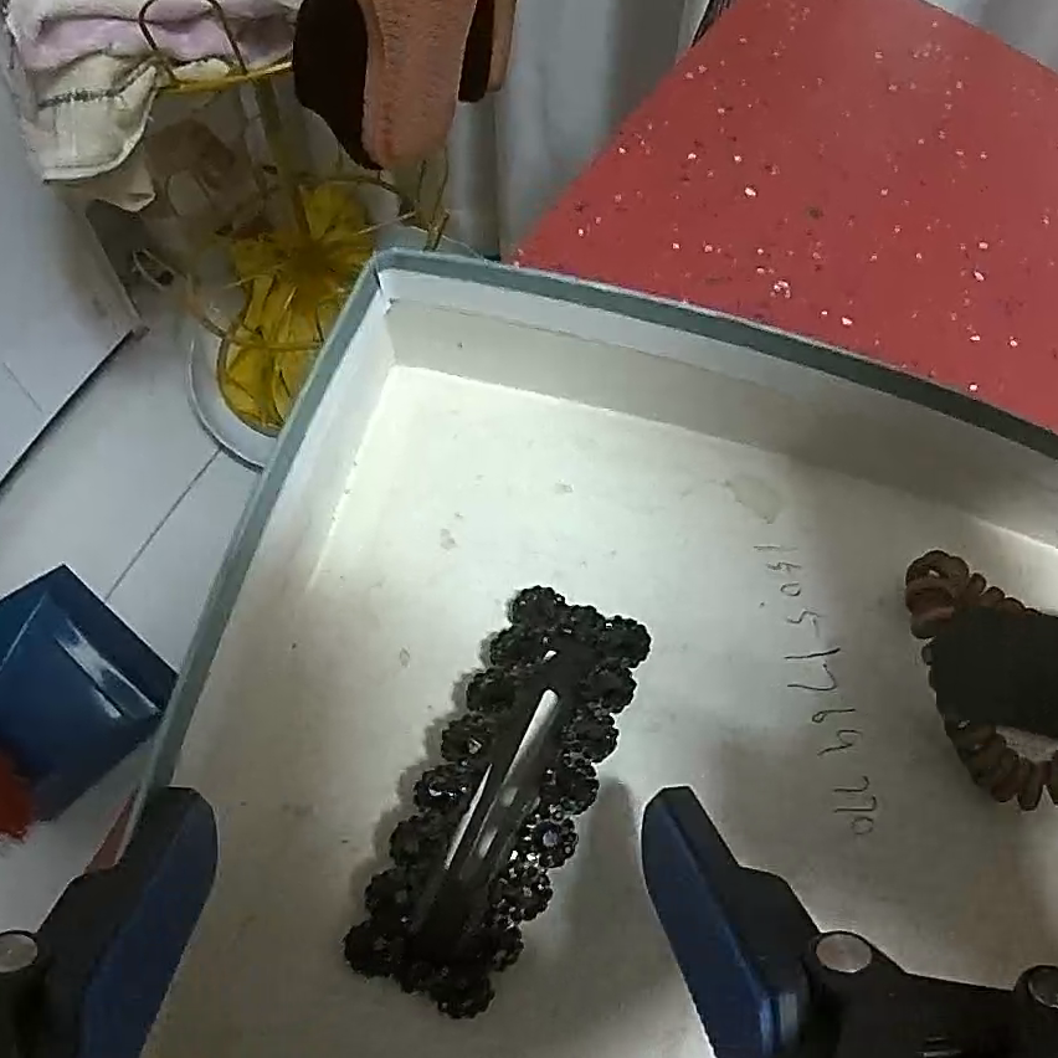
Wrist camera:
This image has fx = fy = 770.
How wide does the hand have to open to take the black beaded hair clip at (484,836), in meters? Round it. 0.03 meters
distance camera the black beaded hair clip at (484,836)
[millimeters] 131 millimeters
